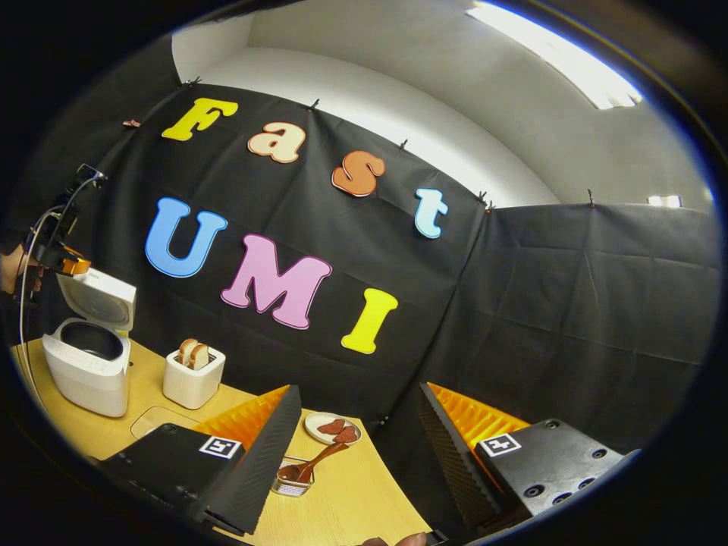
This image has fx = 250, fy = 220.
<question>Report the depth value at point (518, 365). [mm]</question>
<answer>about 722 millimetres</answer>
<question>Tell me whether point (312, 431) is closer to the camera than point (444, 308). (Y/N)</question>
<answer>Y</answer>
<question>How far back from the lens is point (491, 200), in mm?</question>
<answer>about 1385 millimetres</answer>
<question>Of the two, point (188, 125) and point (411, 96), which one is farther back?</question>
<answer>point (411, 96)</answer>
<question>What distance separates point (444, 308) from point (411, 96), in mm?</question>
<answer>about 1810 millimetres</answer>
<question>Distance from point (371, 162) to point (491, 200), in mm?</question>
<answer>about 869 millimetres</answer>
